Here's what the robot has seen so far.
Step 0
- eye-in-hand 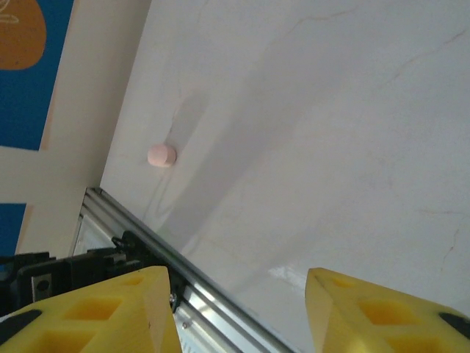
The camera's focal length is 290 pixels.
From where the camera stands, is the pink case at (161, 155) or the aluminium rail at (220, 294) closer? The aluminium rail
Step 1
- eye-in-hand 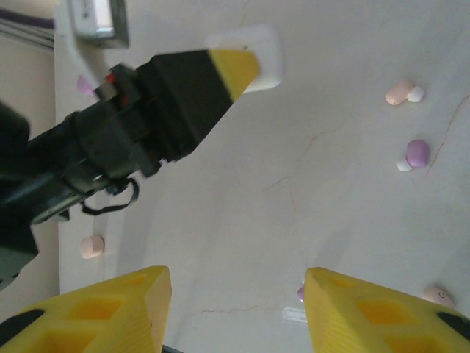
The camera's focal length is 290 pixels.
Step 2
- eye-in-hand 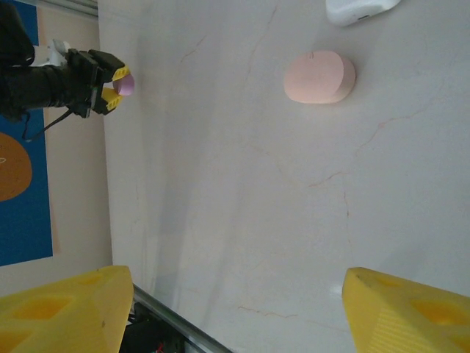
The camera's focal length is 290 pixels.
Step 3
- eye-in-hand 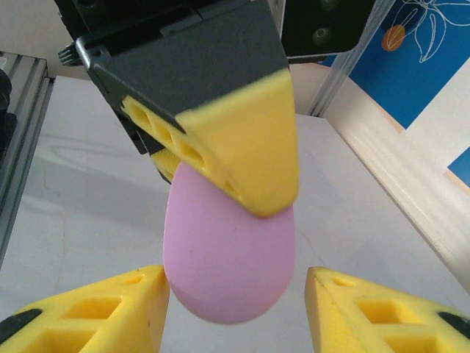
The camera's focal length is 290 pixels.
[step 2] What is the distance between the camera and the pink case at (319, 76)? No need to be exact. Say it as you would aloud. Twenty-three centimetres
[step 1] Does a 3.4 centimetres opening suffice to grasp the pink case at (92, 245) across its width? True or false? False
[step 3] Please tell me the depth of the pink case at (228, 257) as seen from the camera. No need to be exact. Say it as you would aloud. Eight centimetres
